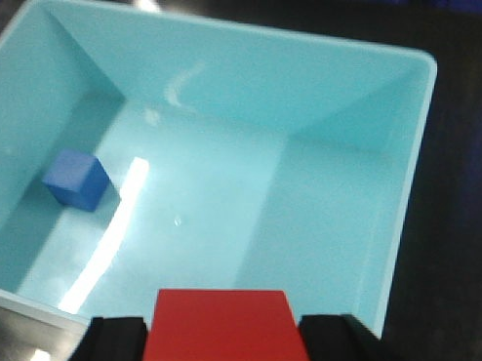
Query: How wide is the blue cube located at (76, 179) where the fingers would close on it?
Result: 4.6 centimetres
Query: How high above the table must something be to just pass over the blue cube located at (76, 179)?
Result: 4.4 centimetres
